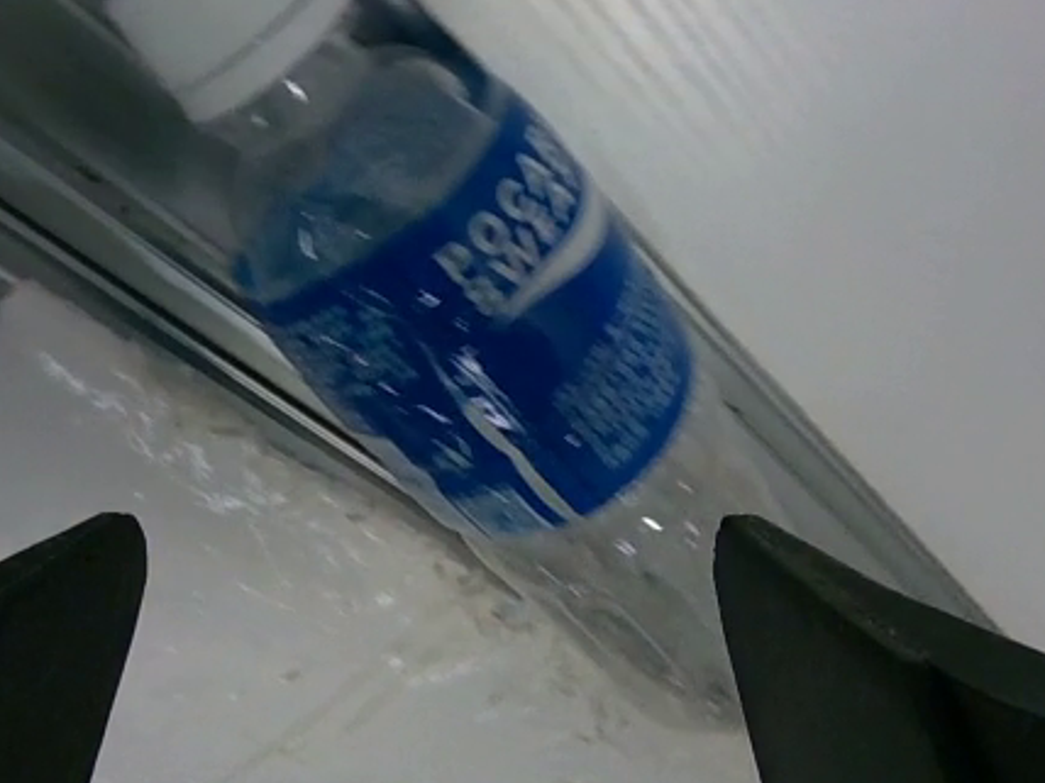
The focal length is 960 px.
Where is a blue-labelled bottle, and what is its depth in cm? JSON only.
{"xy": [438, 262], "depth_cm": 14.0}
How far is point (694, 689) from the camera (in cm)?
29.1
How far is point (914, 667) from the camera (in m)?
0.084
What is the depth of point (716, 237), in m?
0.198
